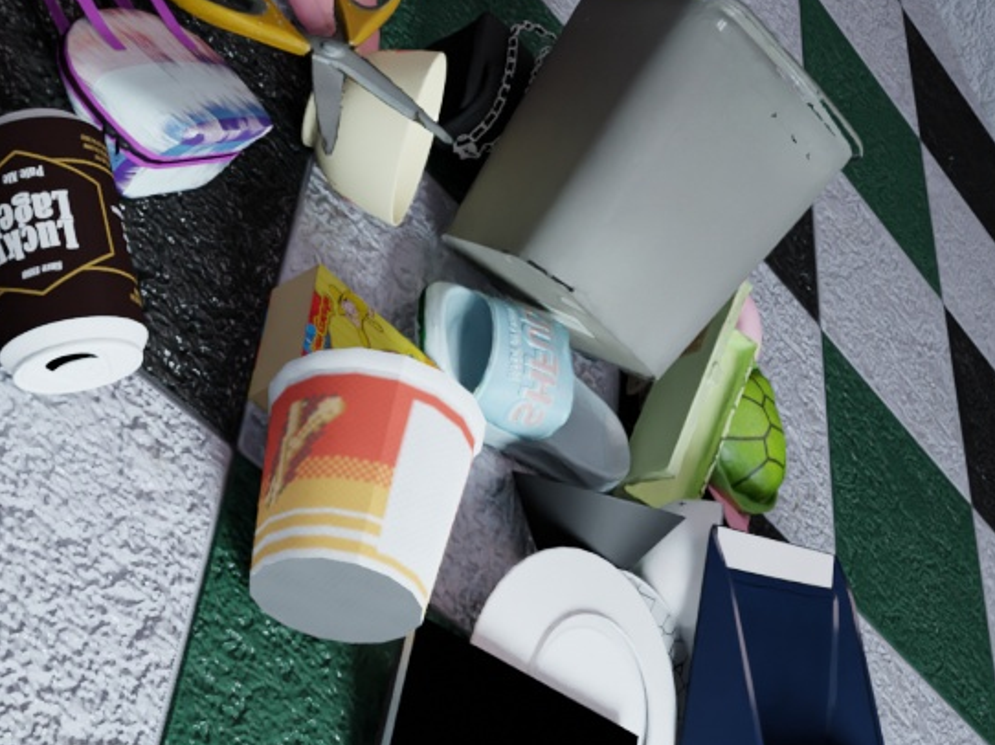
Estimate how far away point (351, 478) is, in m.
0.863
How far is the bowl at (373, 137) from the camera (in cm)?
111.4
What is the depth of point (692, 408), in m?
1.268
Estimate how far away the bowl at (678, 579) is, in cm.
121.6
